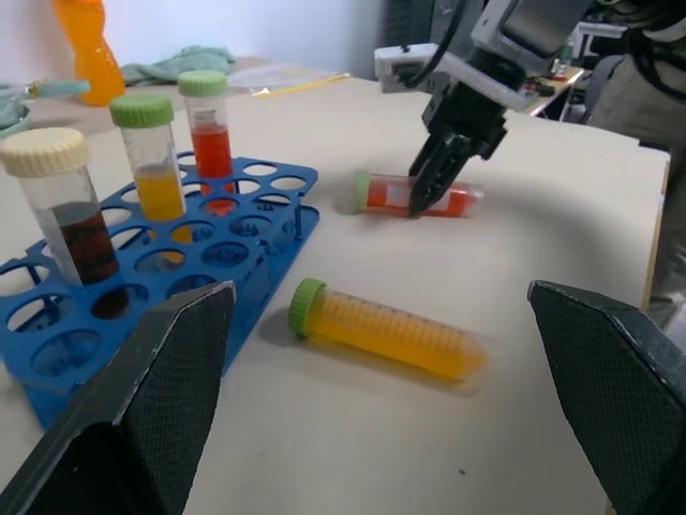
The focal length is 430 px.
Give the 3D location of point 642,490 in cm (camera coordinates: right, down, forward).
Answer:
(4.6, 3.5, 6.3)

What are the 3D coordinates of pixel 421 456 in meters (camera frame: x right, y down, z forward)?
(0.037, 0.092, 0.196)

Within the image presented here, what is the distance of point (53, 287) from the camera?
21.8 cm

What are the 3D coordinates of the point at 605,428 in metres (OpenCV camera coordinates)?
(0.045, 0.029, 0.072)

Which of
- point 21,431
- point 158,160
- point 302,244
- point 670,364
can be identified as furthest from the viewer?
point 302,244

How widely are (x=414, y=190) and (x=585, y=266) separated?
5.74 inches

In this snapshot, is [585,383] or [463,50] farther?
[463,50]

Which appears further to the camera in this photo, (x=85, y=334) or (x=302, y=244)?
(x=302, y=244)

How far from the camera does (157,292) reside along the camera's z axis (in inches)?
8.64

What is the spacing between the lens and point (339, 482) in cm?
18.6

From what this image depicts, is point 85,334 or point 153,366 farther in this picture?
point 85,334

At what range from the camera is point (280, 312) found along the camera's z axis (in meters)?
0.273

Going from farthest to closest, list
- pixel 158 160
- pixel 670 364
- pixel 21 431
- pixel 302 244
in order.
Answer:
pixel 302 244 → pixel 158 160 → pixel 21 431 → pixel 670 364

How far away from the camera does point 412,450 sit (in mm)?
199

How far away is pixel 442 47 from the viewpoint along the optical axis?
0.926 ft

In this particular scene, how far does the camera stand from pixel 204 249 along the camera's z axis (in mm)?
250

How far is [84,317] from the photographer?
204 millimetres

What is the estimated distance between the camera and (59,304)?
242 mm

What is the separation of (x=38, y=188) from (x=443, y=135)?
0.266 meters

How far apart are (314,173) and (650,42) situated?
0.284 metres

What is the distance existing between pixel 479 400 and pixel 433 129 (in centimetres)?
21.0

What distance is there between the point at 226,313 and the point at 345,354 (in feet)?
0.515

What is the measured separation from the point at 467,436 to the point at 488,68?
240mm
